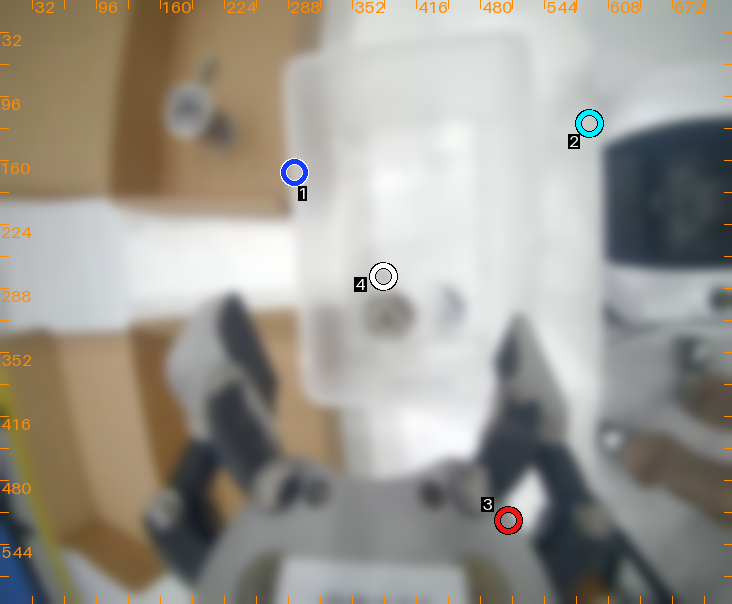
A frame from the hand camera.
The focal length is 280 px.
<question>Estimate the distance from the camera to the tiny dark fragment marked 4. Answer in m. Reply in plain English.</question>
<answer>I'd estimate 0.314 m.</answer>
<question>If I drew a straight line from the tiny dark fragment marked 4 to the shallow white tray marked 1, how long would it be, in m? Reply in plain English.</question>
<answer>About 0.142 m apart.</answer>
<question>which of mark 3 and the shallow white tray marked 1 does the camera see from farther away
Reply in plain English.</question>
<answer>The shallow white tray marked 1, by depth.</answer>
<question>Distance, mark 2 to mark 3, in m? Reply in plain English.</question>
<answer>0.381 m</answer>
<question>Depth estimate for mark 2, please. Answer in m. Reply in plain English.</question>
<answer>Looks like 0.267 m.</answer>
